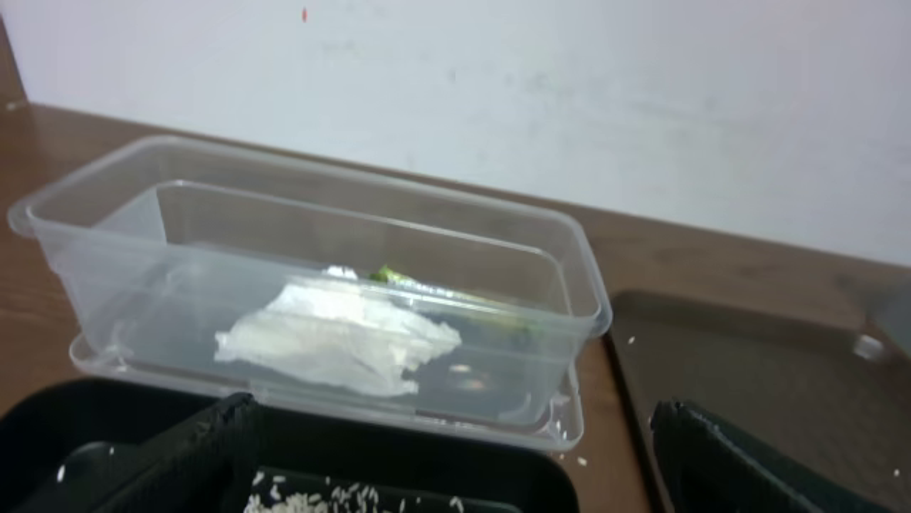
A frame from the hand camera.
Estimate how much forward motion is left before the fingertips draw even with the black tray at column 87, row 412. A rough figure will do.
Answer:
4 in
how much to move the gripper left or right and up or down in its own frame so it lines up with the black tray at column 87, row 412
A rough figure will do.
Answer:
left by 8 in, then down by 4 in
